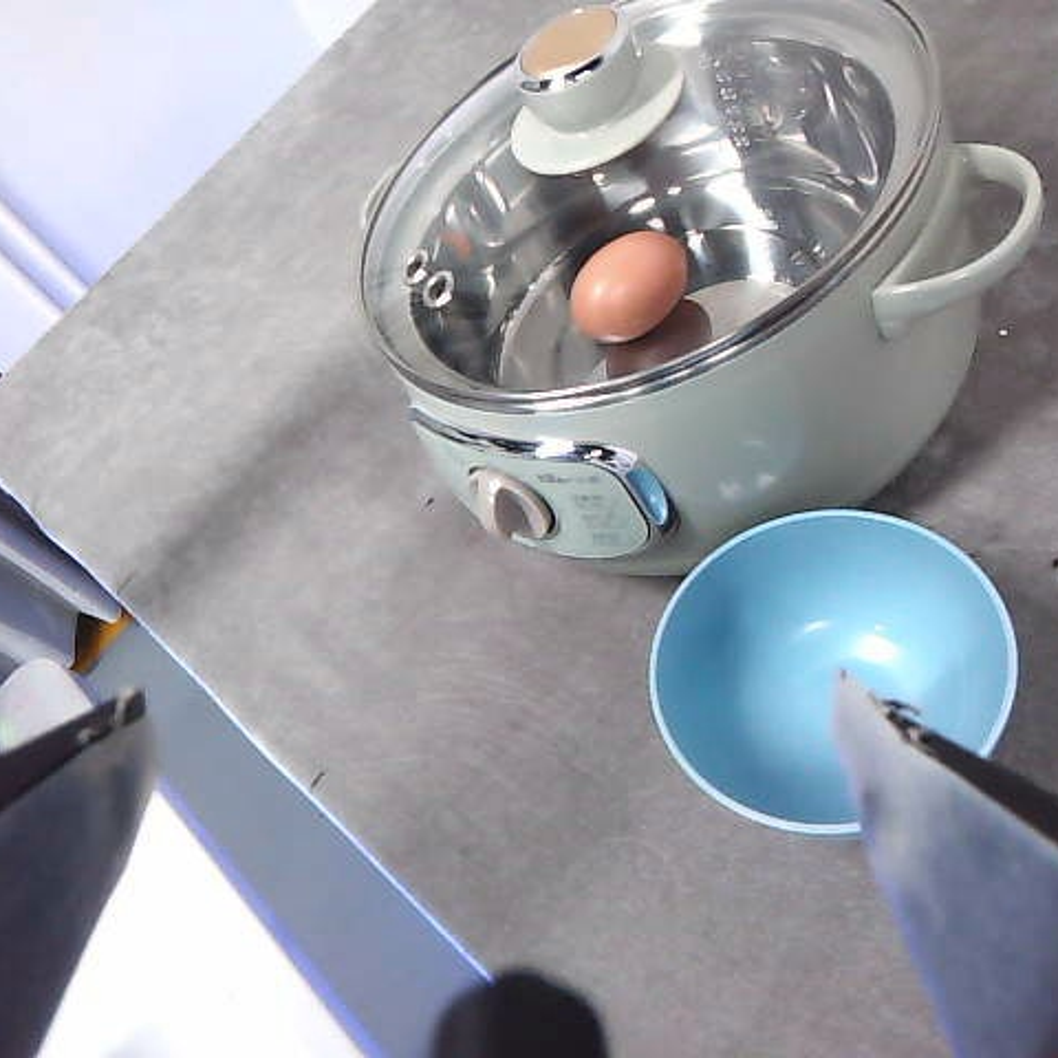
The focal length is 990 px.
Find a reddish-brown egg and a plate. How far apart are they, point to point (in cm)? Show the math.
Reddish-brown egg: pixel (631, 285), depth ≈ 44.2 cm
Plate: pixel (832, 662), depth ≈ 38.4 cm
Offset across the image ≈ 17.4 cm
Depth offset = 44.2 − 38.4 = 5.8 cm
Straight-line distance = √(offset across the image² + depth offset²) = √(17.4² + 5.8²) = 18.3 cm
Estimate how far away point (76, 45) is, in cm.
129.8
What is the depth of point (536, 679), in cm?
44.9
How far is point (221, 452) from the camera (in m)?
0.65
